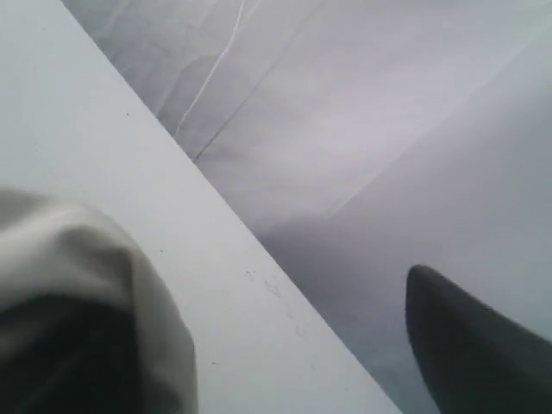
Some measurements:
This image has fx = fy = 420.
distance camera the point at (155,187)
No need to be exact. 41 centimeters
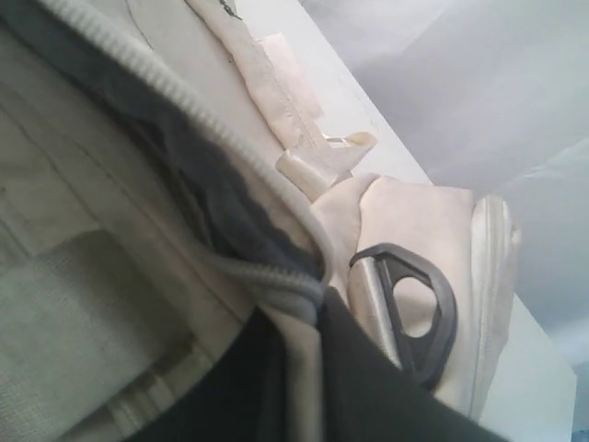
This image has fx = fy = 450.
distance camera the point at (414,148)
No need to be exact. 72 centimeters
